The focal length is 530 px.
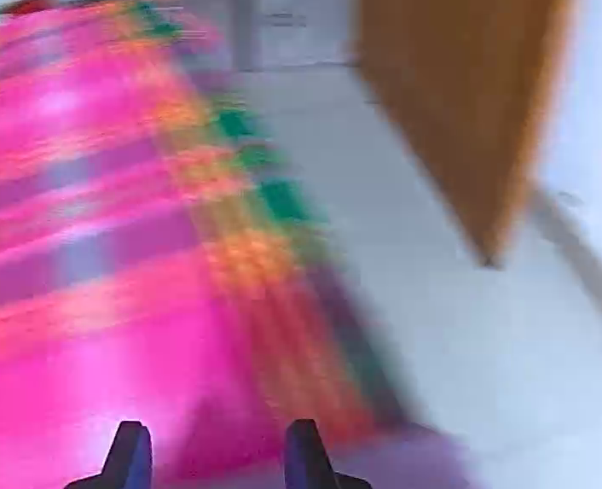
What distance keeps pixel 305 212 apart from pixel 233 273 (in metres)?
0.053

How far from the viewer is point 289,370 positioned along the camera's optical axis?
0.199m

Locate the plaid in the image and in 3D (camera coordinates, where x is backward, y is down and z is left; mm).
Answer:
[20,246], at (-245, -1, 144)

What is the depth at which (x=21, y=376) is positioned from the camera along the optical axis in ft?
0.624

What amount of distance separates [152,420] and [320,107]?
1.569m

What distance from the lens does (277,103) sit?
167.4 cm

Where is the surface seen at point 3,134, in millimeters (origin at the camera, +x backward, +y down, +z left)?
(-327, -84, 208)

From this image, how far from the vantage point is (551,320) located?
1.083 metres

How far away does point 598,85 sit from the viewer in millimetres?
1012

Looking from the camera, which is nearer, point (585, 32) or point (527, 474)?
point (527, 474)

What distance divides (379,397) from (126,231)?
0.482 ft

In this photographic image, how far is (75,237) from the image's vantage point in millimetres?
249

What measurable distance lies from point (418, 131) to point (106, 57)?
3.757 feet

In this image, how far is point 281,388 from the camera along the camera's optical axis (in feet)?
0.632

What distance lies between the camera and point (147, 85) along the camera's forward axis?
36.4 cm

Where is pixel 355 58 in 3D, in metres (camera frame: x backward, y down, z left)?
(-1.771, -0.655, -0.205)

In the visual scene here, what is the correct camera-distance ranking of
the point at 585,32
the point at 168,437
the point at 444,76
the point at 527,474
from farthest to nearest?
the point at 444,76 > the point at 585,32 > the point at 527,474 > the point at 168,437

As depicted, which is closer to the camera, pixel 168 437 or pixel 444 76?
pixel 168 437
